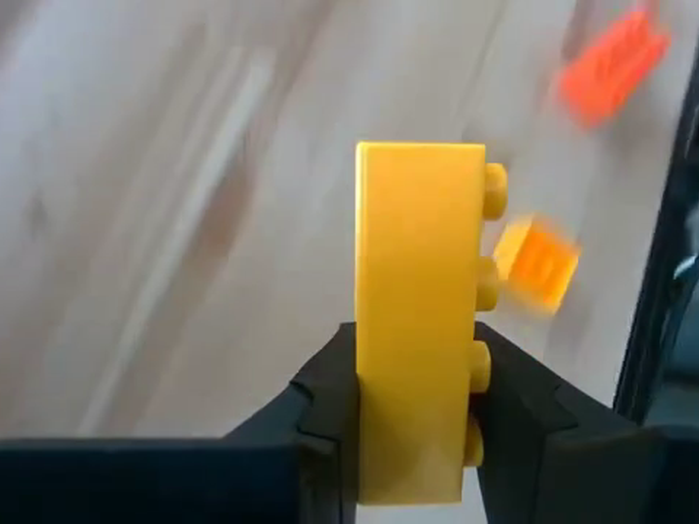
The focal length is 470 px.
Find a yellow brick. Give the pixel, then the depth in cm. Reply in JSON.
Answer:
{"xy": [415, 312], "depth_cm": 7.9}

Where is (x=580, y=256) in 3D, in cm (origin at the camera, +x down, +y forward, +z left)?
(-0.3, 25.4, -12.7)

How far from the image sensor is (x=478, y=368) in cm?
8.3

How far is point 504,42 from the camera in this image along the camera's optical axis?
0.831 feet

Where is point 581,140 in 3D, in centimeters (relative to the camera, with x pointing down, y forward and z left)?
(-6.9, 26.2, -13.2)

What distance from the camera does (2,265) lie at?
17.5 centimetres

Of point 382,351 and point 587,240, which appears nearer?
point 382,351

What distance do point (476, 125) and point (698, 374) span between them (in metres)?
0.200

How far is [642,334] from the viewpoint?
0.853ft

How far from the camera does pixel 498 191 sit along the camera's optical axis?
0.263ft

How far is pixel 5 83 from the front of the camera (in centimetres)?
18.1

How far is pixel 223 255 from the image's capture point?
0.652 feet

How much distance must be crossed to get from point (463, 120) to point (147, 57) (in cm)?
14.8

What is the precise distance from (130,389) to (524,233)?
0.180 meters

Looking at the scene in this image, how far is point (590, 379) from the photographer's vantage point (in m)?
0.247

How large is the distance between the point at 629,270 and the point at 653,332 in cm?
3.8

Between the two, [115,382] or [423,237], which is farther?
[115,382]

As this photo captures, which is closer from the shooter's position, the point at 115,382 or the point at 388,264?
the point at 388,264
